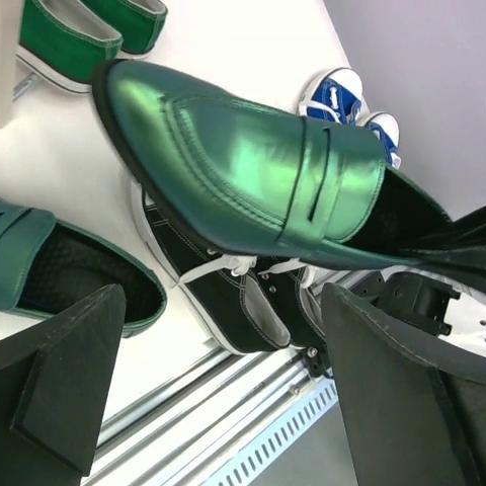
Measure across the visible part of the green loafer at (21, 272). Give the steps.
Actual size ~ 8.3 cm
Edge pixels: (13, 313), (34, 208)
Apparent size = sqrt((34 - 13)**2 + (313 - 208)**2) = 107 px
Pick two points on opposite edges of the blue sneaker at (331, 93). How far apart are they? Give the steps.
Actual size ~ 8.5 cm
Edge pixels: (307, 88), (361, 99)
Apparent size = sqrt((361 - 307)**2 + (99 - 88)**2) = 55 px
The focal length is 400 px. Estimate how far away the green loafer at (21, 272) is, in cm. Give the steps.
Depth = focal length * actual size / apparent size = 400 * 8.3 / 107 = 31.0 cm
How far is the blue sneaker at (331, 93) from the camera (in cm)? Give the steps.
Depth = focal length * actual size / apparent size = 400 * 8.5 / 55 = 61.8 cm
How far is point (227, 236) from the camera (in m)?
0.27
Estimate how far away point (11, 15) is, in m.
0.25
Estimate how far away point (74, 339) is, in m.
0.10
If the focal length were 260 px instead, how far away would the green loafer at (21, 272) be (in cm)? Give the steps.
Depth = focal length * actual size / apparent size = 260 * 8.3 / 107 = 20.2 cm
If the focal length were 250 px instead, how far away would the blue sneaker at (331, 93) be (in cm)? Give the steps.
Depth = focal length * actual size / apparent size = 250 * 8.5 / 55 = 38.6 cm
